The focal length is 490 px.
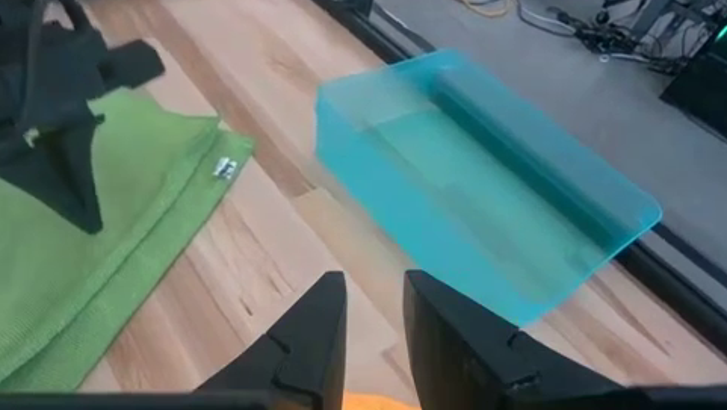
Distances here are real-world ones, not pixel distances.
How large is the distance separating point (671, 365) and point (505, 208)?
0.581 feet

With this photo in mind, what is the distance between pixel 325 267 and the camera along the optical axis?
0.382 metres

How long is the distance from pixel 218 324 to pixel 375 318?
11.2cm

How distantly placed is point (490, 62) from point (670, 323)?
2.155m

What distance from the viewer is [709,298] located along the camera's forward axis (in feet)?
1.412

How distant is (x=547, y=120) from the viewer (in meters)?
0.475

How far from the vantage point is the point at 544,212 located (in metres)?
0.474

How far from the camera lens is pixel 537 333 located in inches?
15.21

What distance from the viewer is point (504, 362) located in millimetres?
68

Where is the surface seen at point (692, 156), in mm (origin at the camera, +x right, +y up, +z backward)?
(1413, 209, -2209)

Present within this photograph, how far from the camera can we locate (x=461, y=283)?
0.368 metres

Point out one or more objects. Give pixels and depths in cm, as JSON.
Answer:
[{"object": "green towel", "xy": [177, 177], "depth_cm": 40.4}, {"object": "white tag", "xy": [225, 168], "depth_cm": 42.3}]

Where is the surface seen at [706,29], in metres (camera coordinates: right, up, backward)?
(1.639, 0.841, -2.461)

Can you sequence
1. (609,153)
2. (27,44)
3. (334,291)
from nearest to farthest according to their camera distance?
1. (334,291)
2. (27,44)
3. (609,153)

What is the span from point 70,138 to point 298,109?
0.808ft

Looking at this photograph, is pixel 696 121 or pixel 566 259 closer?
pixel 566 259

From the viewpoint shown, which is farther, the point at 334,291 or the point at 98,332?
the point at 98,332

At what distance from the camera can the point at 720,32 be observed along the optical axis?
2.256 meters
